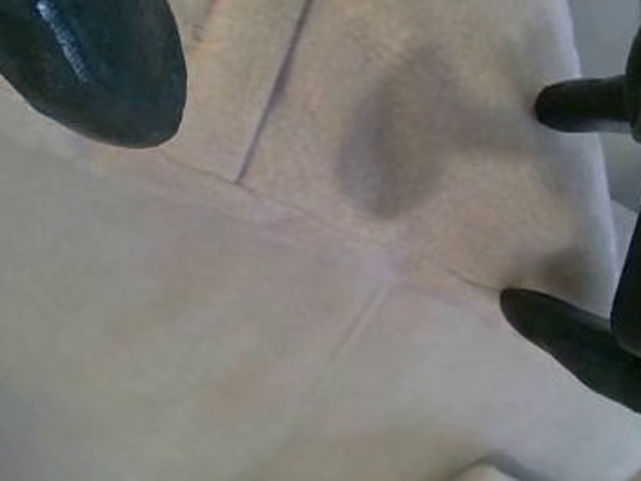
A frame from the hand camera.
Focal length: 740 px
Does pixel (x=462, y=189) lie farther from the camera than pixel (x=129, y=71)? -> Yes
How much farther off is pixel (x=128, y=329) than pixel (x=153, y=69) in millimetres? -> 307 mm
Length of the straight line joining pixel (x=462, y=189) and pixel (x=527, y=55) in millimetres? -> 52 mm
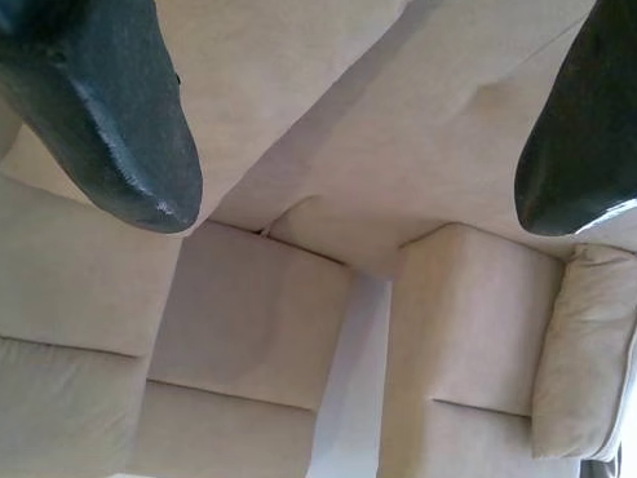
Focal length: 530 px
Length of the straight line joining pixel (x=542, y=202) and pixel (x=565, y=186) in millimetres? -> 9 mm
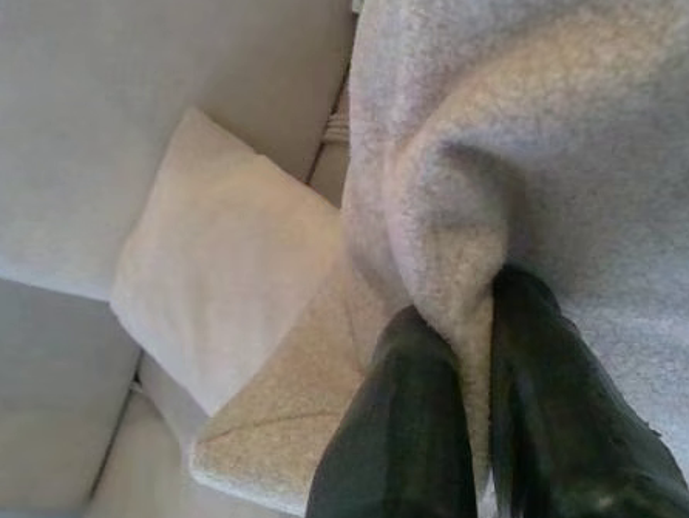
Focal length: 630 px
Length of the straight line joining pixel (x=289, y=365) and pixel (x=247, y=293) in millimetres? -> 542 mm
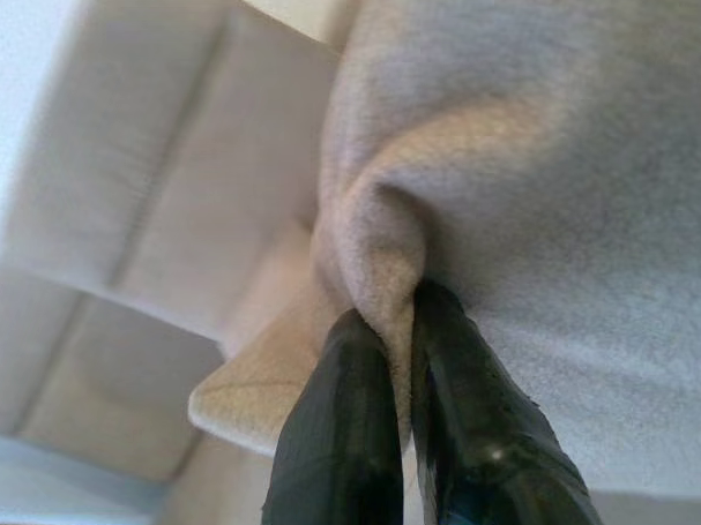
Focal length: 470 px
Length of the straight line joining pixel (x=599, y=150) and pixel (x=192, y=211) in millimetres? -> 888 mm
